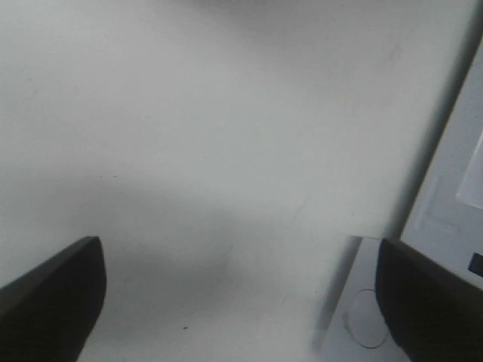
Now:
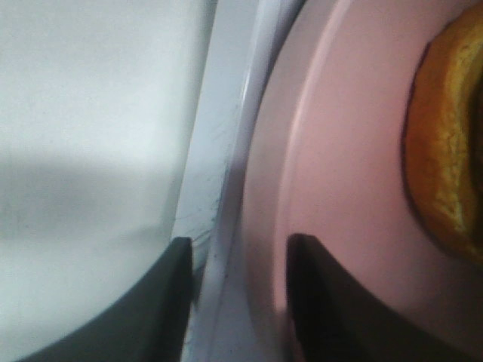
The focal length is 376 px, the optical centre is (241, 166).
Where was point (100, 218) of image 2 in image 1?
[427, 58]
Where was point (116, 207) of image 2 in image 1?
[434, 54]
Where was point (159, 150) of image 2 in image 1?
[457, 29]
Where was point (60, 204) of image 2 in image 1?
[416, 44]
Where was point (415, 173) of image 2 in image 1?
out of view
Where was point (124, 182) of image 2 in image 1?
[440, 42]
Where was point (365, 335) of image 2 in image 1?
on the gripper
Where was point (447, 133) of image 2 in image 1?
out of view
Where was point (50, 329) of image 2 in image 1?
[396, 108]
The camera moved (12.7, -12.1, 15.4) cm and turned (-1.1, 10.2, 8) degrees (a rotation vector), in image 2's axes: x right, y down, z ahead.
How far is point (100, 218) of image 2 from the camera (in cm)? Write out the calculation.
In image 1: (427, 58)
Lens distortion: small
Corrected for the turn = (427, 58) rotated by (1.1, -10.2, -8) degrees = (335, 38)
Disparity in x = 335 − 100 = 235 px
Pixels from centre = 335 − 241 = 94 px
Depth = (focal length × move right − pixels from centre × move ahead) / disparity = (376 × 12.7 − 94 × 15.4) / 235 = (4775.2 − 1447.6) / 235 = 3327.6 / 235 = 14.2 cm
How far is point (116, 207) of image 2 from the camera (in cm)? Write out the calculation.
In image 1: (434, 54)
Lens distortion: small
Corrected for the turn = (434, 54) rotated by (1.1, -10.2, -8) degrees = (340, 34)
Disparity in x = 340 − 116 = 224 px
Pixels from centre = 340 − 241 = 99 px
Depth = (focal length × move right − pixels from centre × move ahead) / disparity = (376 × 12.7 − 99 × 15.4) / 224 = (4775.2 − 1524.6) / 224 = 3250.6 / 224 = 14.5 cm
